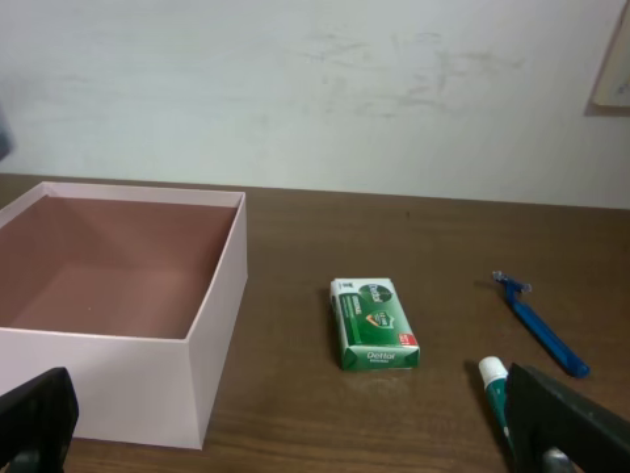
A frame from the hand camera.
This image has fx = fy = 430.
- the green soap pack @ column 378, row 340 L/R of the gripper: right
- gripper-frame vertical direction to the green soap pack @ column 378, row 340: down
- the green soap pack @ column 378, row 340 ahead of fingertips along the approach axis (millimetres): 183
